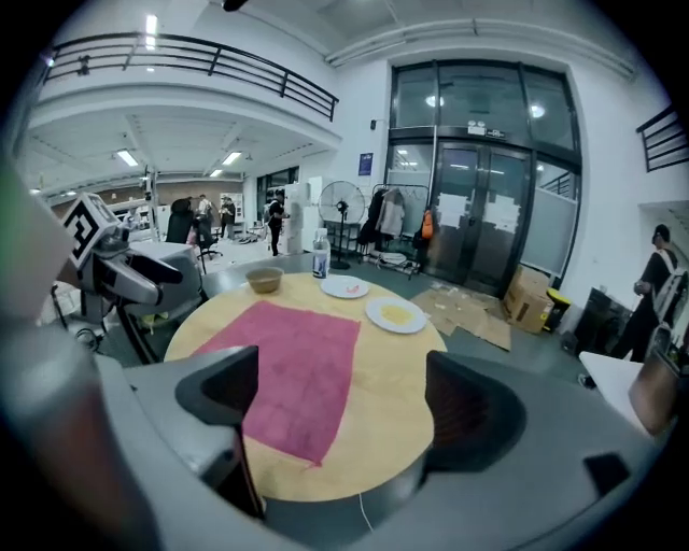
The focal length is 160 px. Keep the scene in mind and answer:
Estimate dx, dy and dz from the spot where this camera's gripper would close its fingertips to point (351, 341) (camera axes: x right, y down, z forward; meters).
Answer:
(0.026, 0.085, 0.197)

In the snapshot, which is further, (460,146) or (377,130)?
(377,130)

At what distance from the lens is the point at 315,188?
10.951 feet

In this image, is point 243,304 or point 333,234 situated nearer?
point 243,304

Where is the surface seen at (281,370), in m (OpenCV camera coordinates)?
(-0.096, 0.157, 0.225)

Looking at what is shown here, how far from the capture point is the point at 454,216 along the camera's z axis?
236.0cm

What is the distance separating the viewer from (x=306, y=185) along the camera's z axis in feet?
11.278

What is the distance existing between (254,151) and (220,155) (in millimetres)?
1021

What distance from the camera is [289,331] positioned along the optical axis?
311mm

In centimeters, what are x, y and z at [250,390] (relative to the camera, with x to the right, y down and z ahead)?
(-4.5, 5.9, 6.3)

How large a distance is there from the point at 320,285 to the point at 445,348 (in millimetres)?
375

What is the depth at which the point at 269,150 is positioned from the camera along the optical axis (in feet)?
11.665

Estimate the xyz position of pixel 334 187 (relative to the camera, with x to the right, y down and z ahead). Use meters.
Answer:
(-0.130, -1.406, 2.533)

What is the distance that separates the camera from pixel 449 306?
186.4 cm

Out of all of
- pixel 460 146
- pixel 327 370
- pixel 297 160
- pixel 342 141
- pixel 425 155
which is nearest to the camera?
pixel 327 370

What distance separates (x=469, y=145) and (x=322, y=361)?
3.467 meters

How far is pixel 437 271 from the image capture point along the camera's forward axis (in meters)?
2.772

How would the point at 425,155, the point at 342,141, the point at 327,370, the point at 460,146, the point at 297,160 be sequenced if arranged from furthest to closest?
the point at 297,160, the point at 342,141, the point at 425,155, the point at 460,146, the point at 327,370

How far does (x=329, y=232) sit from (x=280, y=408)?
11.864ft

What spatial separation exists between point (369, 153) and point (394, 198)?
3.697ft

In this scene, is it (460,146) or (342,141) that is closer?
(460,146)

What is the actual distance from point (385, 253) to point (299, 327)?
2.994 metres

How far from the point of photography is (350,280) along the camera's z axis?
0.560 meters

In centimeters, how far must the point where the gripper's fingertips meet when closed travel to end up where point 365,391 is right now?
16.4

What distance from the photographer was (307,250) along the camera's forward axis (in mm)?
3730

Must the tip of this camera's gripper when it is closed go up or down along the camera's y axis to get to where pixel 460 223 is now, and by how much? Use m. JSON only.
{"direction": "up", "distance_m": 0.875}

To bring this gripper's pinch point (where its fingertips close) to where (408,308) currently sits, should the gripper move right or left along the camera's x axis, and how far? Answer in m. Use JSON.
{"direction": "right", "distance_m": 0.186}
